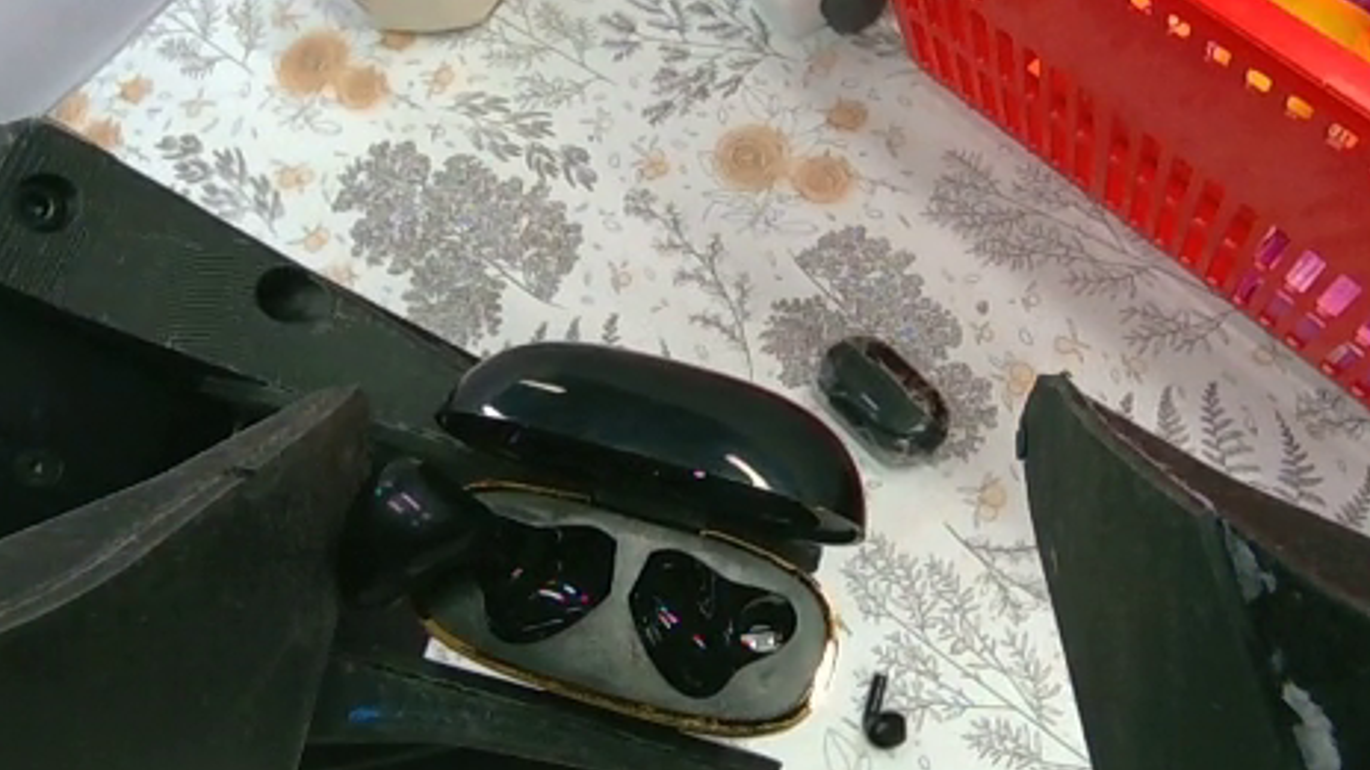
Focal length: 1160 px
More than 3.9 centimetres wide: is that true of the glossy black earbud located at (710, 626)? Format: JSON Answer: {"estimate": false}
What distance separates the glossy black earbud located at (710, 626) from the camera (cm)? Format: JSON Answer: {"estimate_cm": 14.0}
Compute the real length of the lid located at (677, 444). [cm] Format: JSON Answer: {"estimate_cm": 5.0}
Taking depth into account, what's the distance between the lid located at (677, 444) and the glossy black earbud located at (710, 626) (cm)? Format: JSON Answer: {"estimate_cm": 2.4}
depth from camera for the lid located at (677, 444)
[cm] Format: JSON Answer: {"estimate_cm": 13.4}
